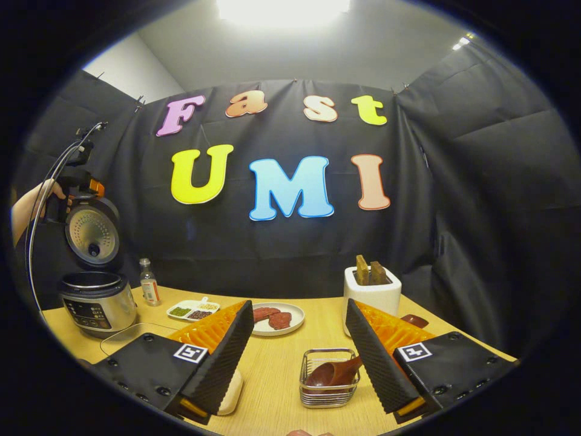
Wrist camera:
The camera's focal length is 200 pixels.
what is distance of the white toaster @ (372, 297) to the camera
(in cm)
About 34.1 cm.

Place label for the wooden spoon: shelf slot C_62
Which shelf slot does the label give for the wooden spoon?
The label gives shelf slot C_62.

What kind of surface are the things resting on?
They are resting on a light wood-coloured tabletop.

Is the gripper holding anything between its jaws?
No, the jaws are open and aren't holding anything.

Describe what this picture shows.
A two-jawed gripper reaches over a table with a rice cooker, a plate of reddish-brown patties, a white toaster with bread and a wire basket, in front of a black curtain with colourful letters.

